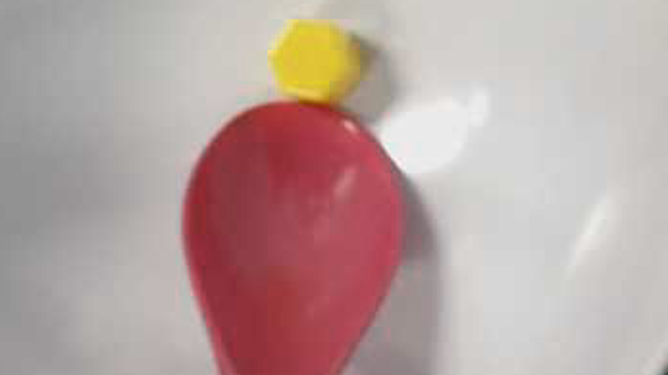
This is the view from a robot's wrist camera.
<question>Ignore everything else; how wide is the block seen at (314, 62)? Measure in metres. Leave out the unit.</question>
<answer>0.018</answer>
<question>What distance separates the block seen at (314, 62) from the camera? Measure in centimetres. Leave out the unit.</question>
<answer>22.6</answer>
